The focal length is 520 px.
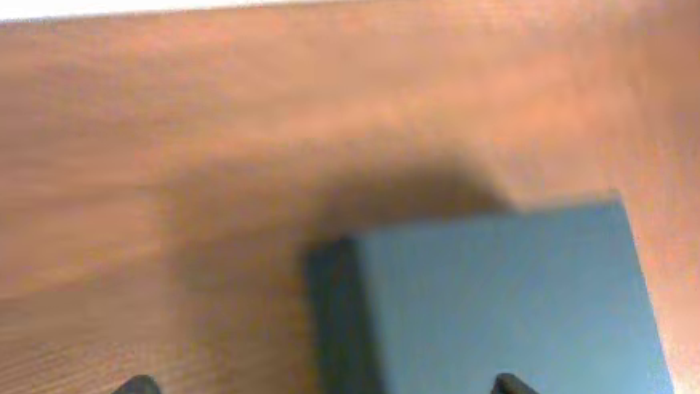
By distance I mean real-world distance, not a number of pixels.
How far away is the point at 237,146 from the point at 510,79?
0.244 metres

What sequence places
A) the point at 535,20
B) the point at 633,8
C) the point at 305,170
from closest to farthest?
the point at 305,170, the point at 535,20, the point at 633,8

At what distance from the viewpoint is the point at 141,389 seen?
8.1 cm

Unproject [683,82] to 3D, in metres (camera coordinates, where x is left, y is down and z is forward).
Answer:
(-0.348, -0.119, 0.552)

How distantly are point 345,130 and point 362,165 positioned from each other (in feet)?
0.089

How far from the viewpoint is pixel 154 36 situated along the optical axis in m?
0.320

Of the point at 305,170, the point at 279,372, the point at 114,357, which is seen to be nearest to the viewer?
the point at 114,357

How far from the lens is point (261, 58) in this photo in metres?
0.347

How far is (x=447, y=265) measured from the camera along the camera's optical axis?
0.269 meters

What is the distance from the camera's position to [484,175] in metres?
0.407

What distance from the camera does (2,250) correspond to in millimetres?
259

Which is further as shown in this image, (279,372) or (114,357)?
(279,372)

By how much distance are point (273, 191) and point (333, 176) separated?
4.4 cm

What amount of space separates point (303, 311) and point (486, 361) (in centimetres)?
11.4

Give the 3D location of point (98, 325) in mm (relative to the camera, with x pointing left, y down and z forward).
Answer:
(134, 69, 270)

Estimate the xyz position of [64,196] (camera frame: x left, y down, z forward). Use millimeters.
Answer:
(154, 0, 278)

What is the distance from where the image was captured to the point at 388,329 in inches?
9.69

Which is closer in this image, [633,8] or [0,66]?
[0,66]

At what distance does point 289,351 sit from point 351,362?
0.055 metres

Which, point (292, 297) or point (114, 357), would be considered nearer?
point (114, 357)

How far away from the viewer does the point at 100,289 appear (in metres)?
0.274

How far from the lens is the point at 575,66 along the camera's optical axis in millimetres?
482

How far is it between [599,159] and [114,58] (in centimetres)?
40.0
